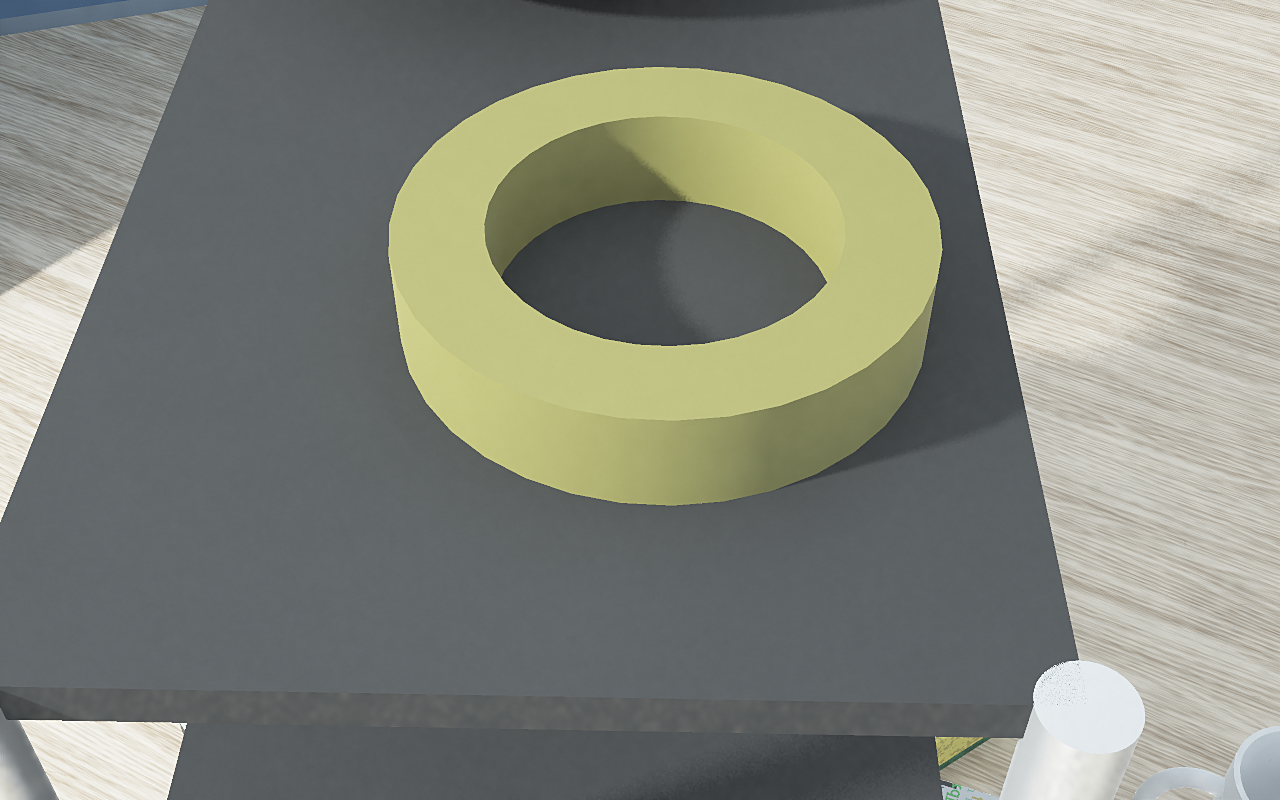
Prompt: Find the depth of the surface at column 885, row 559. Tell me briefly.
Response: About 297 mm.

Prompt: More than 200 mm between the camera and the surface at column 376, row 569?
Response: yes

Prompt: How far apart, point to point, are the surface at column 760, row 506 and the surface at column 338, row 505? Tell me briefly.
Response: Just about 83 mm.

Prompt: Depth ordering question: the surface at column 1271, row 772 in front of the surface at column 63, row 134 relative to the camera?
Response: yes

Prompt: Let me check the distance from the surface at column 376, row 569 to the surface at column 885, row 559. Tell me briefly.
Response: Approximately 96 mm.

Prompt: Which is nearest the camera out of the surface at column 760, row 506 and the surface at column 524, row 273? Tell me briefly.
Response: The closer one is the surface at column 760, row 506.

